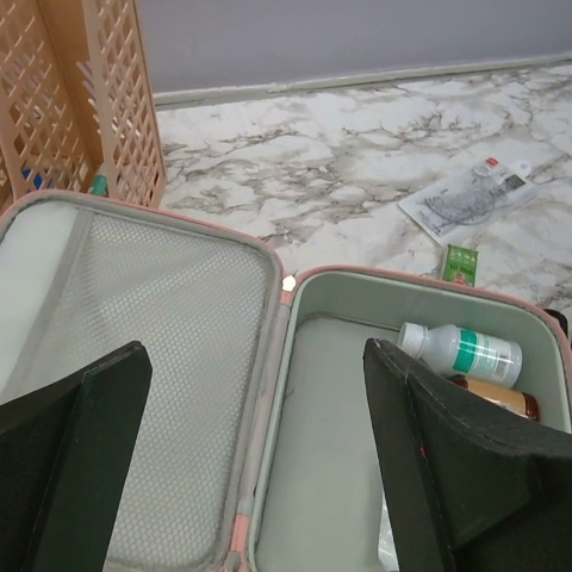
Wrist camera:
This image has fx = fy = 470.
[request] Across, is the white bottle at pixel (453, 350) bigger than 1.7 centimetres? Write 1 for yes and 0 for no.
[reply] 1
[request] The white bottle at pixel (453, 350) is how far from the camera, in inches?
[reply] 15.6
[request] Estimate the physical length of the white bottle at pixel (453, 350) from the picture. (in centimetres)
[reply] 10.2
